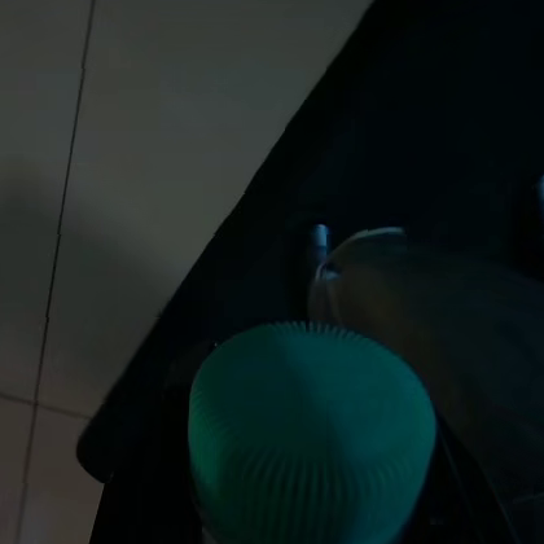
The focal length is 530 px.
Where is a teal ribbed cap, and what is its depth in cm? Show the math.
Location: (314, 425)
Edge pixels: (189, 448), (431, 448)
Apparent size = 431 - 189 = 242 px
True size: about 3.1 cm
Distance from the camera = focal length * true size / apparent size = 530 * 3.1 / 242 = 6.8 cm
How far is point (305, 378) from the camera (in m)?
0.069
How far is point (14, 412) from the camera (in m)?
0.723
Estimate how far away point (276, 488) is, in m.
0.061
